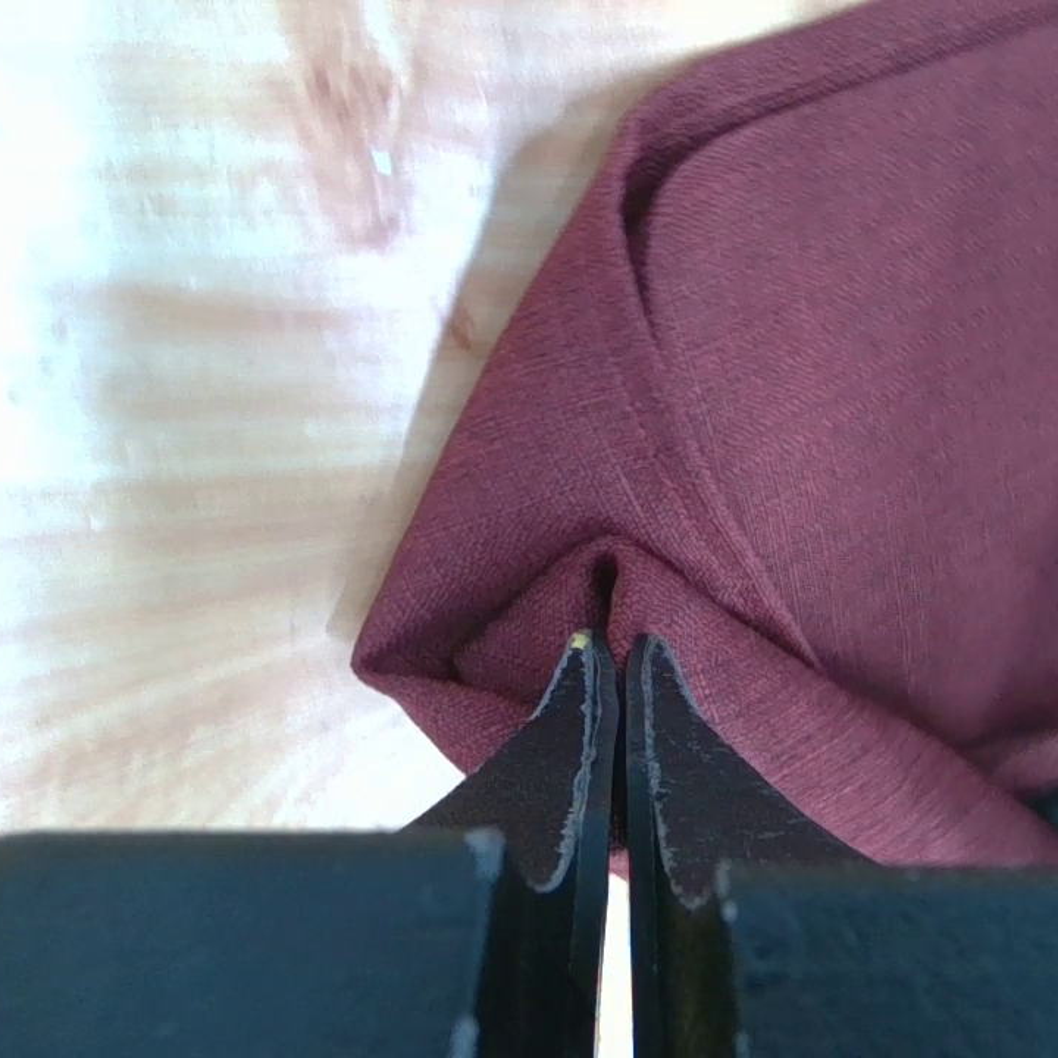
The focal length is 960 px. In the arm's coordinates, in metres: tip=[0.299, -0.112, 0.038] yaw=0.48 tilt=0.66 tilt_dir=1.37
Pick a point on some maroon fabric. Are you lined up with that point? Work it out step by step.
Maroon fabric: pixel (879, 443)
Where the gripper would land if lowered vertically: (569, 604)
Gap right in the picture ≈ 0.073 m
Gap up in the picture ≈ 0.018 m
Picture right, in the arm's axes = (cos(yaw), sin(yaw)) = (cos(0.48), sin(0.48)) = (0.887, 0.462)
Picture up, in the arm's axes = (-sin(yaw), cos(yaw)) = (-0.462, 0.887)
Move = gap right · picture right + gap up · picture up = 0.073 · (0.887, 0.462) + 0.018 · (-0.462, 0.887) = (0.056, 0.050) m
New position = tip + move = (0.299, -0.112) + (0.056, 0.050) = (0.355, -0.062) m
Length of the move = √(0.056² + 0.050²) = 0.075 m
Lined up (within 0.02 m)? 0.075 ≥ 0.02, so no
